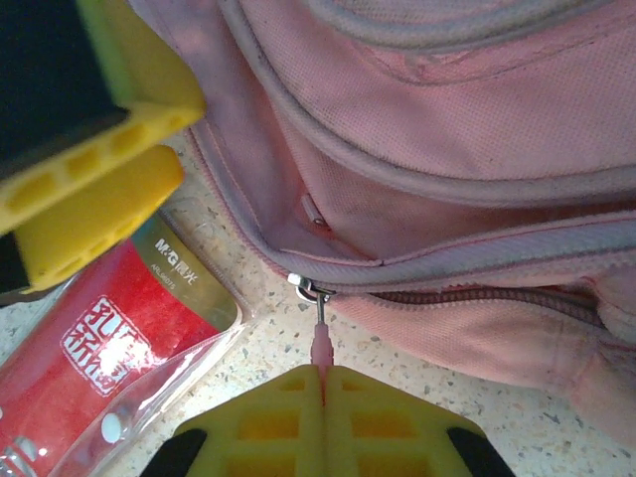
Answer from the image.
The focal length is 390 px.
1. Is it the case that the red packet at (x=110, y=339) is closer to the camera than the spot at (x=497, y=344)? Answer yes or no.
No.
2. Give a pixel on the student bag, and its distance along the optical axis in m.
(x=447, y=130), 0.095 m
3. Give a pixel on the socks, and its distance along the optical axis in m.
Socks not visible.
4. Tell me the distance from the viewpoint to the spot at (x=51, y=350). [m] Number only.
0.184
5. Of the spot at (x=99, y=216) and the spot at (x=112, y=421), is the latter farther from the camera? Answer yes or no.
Yes.
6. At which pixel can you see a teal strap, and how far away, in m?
Not visible.
